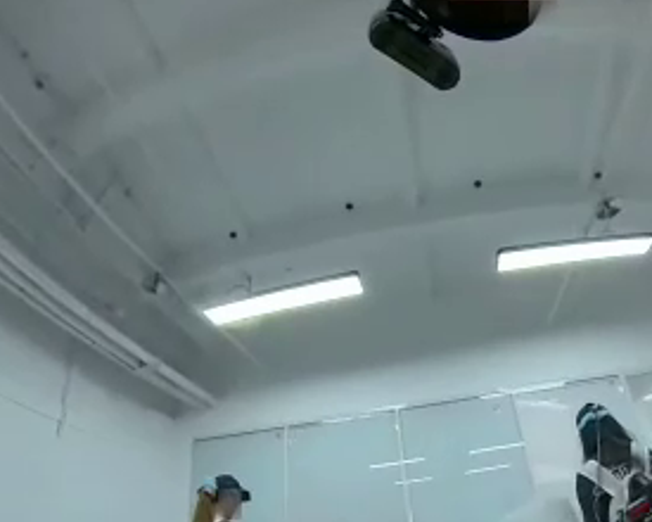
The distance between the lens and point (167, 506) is 2.693 m.
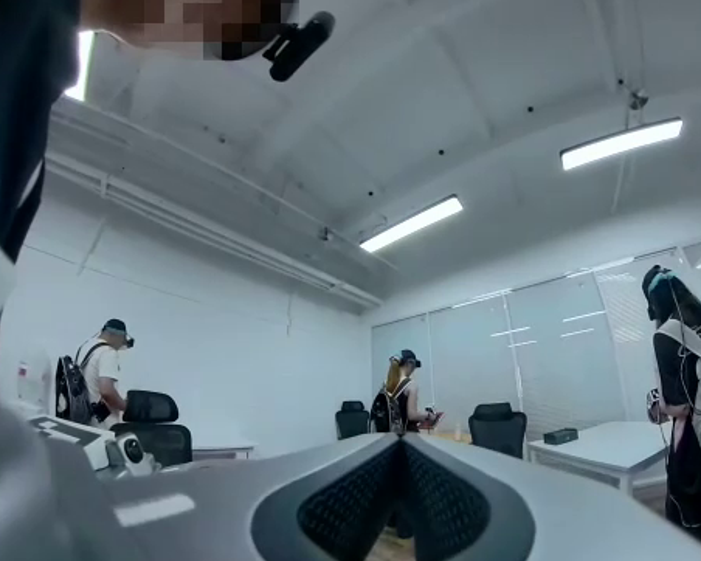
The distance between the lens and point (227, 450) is 1.557 m.
